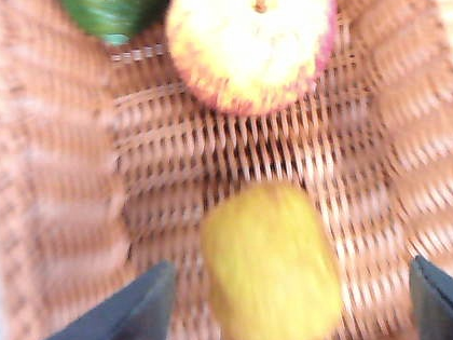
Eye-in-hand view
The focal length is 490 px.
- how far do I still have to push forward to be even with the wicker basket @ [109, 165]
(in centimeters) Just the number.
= 10.8
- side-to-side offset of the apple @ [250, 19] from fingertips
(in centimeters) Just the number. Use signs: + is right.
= -1.7
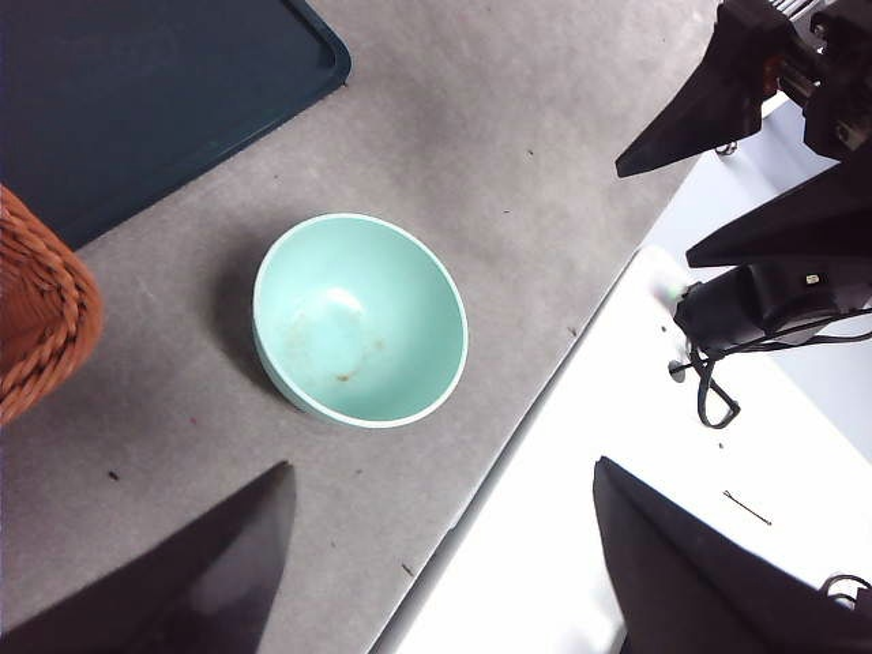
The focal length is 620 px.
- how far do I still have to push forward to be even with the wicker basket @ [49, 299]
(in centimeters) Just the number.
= 13.8
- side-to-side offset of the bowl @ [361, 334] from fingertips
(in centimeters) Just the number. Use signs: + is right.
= -5.3
